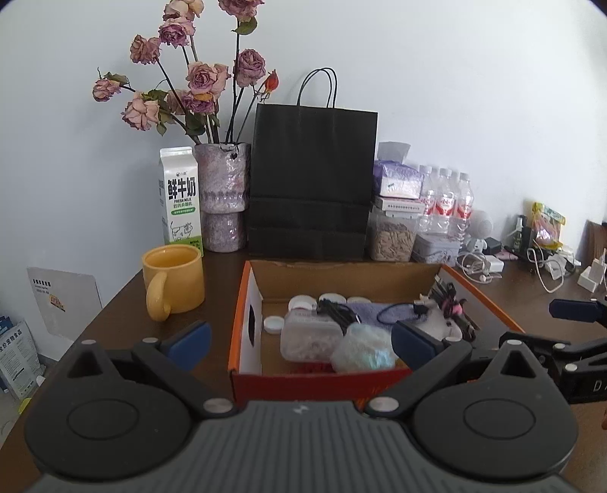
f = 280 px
Which is further into the scene, point (118, 177) or point (192, 388)?
point (118, 177)
Of the two, point (194, 282) and point (322, 308), which one is farther back?
point (194, 282)
How far would I have to move to get from point (322, 308) to point (368, 306) in a straight line?
5.4 cm
Point (368, 306) vs point (391, 364), which is nearer the lens?
point (391, 364)
In this picture, how far from the camera is point (426, 303)?
30.5 cm
